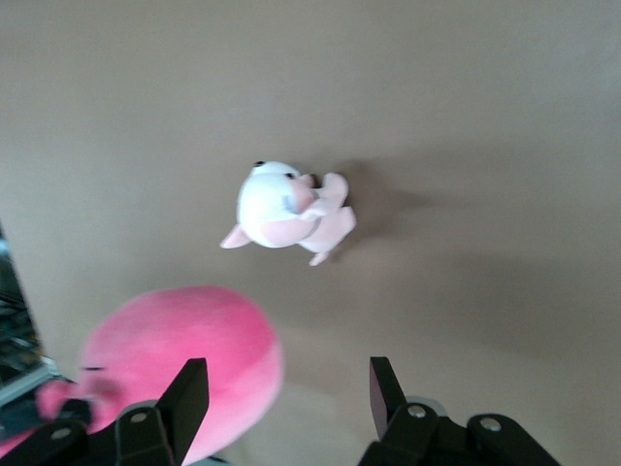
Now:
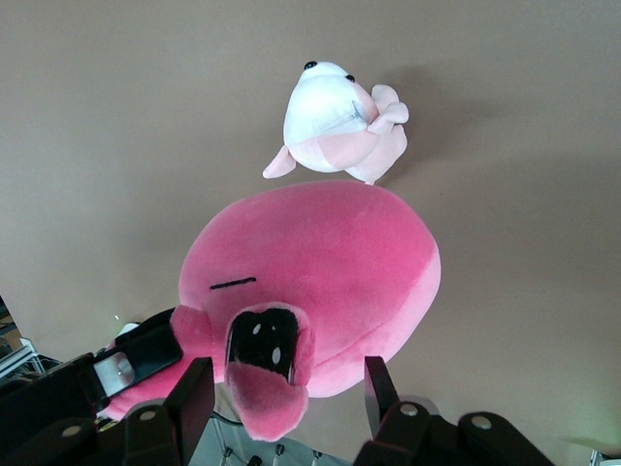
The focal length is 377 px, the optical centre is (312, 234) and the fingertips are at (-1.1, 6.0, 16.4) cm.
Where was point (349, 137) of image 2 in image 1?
[282, 224]
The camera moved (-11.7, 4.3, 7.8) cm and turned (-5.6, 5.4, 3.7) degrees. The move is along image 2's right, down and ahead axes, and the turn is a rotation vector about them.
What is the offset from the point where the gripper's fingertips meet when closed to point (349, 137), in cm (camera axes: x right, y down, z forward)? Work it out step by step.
Same point in image 1: (282, 224)
Lens distortion: small
With the camera's turn undone = (282, 224) rotated by (5.6, -5.4, -3.7) degrees = (244, 190)
Disparity in x = 244 − 349 = -105 px
Pixels from centre = 244 − 312 = -68 px
Depth = (focal length × move right − pixels from centre × move ahead) / disparity = (377 × (-11.7) − (-68) × 7.8) / (-105) = (-4410.9 − (-530.4)) / (-105) = -3880.5 / (-105) = 37.0 cm
Right of the camera = (x − centre x) × depth / focal length = (349 − 312) × 37.0 / 377 = 3.6 cm
Down from the camera = (y − centre y) × depth / focal length = (137 − 234) × 37.0 / 377 = -9.5 cm
From the fingertips = (right, down, depth) − fingertips = (3.6, -9.5, 37.0) − (-1.1, 6.0, 16.4) = (4.7, -15.5, 20.6) cm
Between the fingers? no
